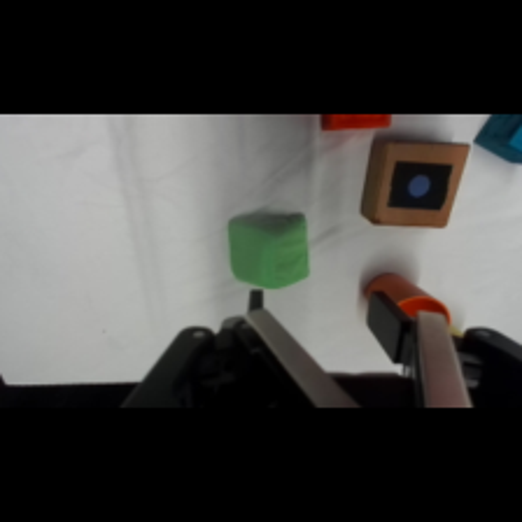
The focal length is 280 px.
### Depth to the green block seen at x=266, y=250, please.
Roughly 32.0 cm.

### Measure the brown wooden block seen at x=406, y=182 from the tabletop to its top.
Roughly 3.9 cm.

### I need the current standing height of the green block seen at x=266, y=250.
Roughly 4.7 cm.

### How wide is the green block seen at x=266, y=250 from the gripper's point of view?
Roughly 9.5 cm.

